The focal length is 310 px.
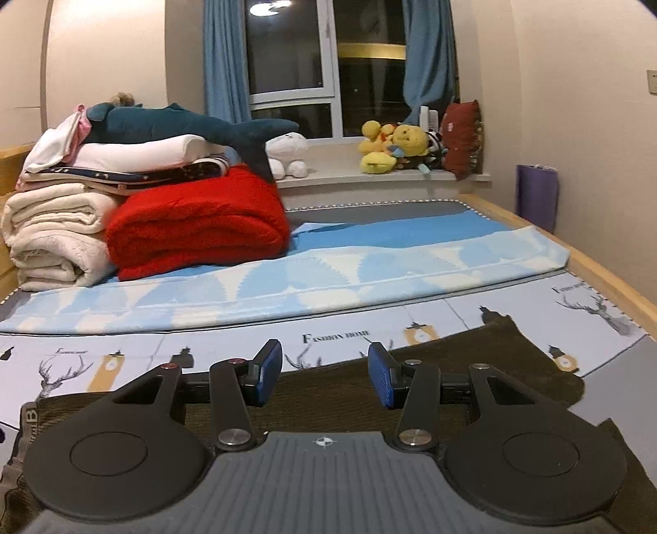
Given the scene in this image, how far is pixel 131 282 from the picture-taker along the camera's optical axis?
835 mm

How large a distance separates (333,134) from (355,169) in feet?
2.770

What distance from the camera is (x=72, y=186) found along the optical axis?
2.523ft

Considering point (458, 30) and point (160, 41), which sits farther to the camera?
point (458, 30)

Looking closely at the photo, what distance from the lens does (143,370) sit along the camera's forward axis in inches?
20.13

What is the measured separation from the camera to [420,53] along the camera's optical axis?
155.2cm

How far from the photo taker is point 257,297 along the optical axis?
2.420ft

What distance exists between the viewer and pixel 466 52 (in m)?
1.185

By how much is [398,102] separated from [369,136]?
841mm

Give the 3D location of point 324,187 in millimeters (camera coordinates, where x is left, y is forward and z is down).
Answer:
(3, 1370, -407)

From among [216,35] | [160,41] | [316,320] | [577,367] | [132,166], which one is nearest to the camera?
[577,367]

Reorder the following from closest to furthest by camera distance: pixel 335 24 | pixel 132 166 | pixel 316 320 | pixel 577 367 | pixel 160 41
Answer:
pixel 577 367 → pixel 316 320 → pixel 132 166 → pixel 160 41 → pixel 335 24

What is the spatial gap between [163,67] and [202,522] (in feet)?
5.277

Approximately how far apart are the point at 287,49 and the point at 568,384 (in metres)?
2.423

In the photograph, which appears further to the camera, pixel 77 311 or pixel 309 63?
pixel 309 63

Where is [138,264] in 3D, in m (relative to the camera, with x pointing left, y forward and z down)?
(0.602, 0.864, -0.041)

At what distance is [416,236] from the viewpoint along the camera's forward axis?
101.1 centimetres

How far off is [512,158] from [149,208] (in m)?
1.618

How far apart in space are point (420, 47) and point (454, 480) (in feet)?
7.322

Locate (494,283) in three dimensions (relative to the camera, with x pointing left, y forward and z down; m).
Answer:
(-0.429, 0.699, 0.016)

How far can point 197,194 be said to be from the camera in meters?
0.819

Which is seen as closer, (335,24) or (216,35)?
(216,35)

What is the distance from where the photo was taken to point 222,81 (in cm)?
156.6
